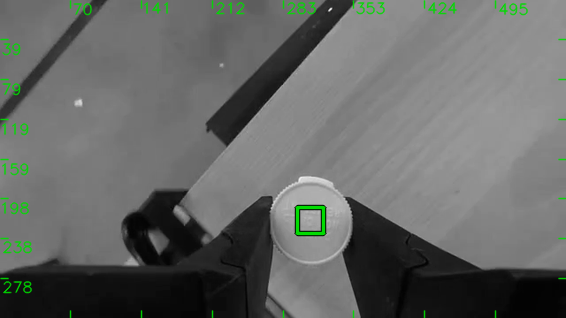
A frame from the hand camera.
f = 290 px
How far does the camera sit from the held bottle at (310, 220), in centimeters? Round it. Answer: 9 centimeters
